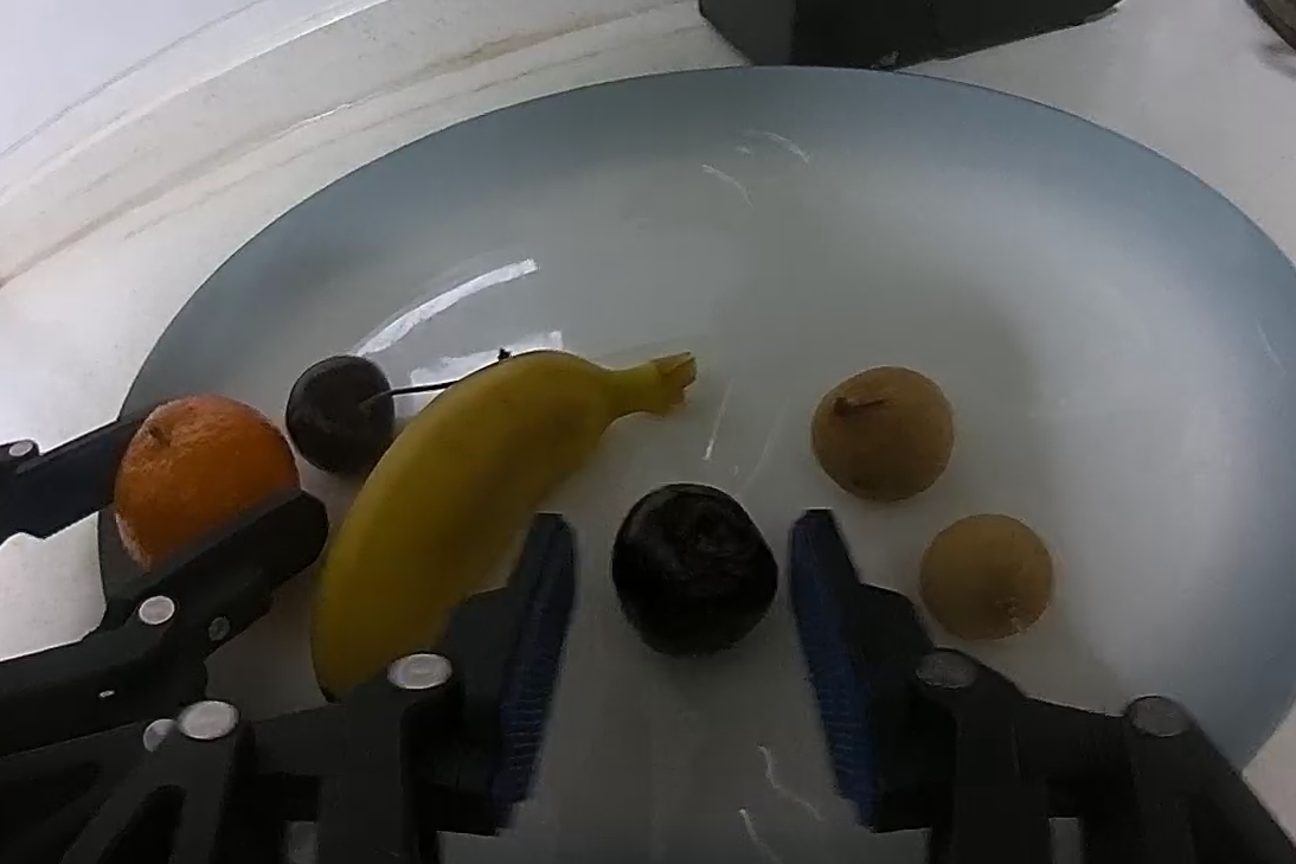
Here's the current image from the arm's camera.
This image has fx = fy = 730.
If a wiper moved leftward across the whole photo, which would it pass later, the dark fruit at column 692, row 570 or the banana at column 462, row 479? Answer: the banana
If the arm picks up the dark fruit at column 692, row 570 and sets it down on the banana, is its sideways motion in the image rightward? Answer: no
